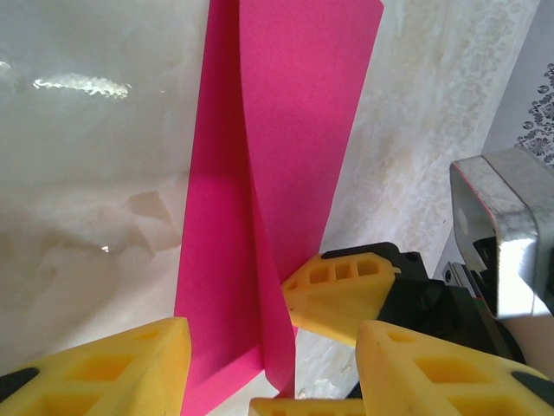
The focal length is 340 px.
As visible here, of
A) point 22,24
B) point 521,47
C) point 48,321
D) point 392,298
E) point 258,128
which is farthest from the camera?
point 521,47

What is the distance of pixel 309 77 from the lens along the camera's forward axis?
0.426 ft

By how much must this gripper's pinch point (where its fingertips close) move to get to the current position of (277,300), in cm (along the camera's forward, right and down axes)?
(5.3, 0.2, 0.4)

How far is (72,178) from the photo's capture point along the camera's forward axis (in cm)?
7.7

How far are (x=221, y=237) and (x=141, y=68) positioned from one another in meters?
0.06

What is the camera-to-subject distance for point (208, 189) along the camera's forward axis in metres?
0.11

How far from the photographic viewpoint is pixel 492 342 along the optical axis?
0.373 ft

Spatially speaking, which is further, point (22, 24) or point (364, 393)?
point (364, 393)

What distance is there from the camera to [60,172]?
0.07 metres

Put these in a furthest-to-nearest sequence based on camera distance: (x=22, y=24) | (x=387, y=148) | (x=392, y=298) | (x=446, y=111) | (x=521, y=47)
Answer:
1. (x=521, y=47)
2. (x=446, y=111)
3. (x=387, y=148)
4. (x=392, y=298)
5. (x=22, y=24)

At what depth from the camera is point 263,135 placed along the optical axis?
121 millimetres

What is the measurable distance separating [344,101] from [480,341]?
0.11 metres

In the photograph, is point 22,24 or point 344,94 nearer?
point 22,24

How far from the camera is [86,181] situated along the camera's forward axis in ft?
0.26

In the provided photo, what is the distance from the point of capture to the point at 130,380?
0.199 ft

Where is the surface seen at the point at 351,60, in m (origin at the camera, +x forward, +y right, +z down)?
(0.149, 0.035, -0.066)

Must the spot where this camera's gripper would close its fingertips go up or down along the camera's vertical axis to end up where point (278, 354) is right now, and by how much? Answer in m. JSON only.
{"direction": "down", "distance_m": 0.035}

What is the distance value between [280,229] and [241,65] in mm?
73

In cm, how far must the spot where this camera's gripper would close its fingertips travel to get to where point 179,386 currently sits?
2.7

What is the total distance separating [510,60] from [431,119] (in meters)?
0.31

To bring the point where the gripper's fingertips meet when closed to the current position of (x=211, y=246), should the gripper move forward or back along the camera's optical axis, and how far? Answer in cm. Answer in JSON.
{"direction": "forward", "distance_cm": 2.7}

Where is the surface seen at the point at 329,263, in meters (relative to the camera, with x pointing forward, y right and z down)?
(0.168, 0.029, 0.026)

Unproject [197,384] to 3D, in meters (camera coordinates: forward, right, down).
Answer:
(0.145, -0.032, 0.074)

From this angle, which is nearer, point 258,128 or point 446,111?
point 258,128

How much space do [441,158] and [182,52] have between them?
0.33 metres

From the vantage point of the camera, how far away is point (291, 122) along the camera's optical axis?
131 millimetres

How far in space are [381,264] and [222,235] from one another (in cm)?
7.8
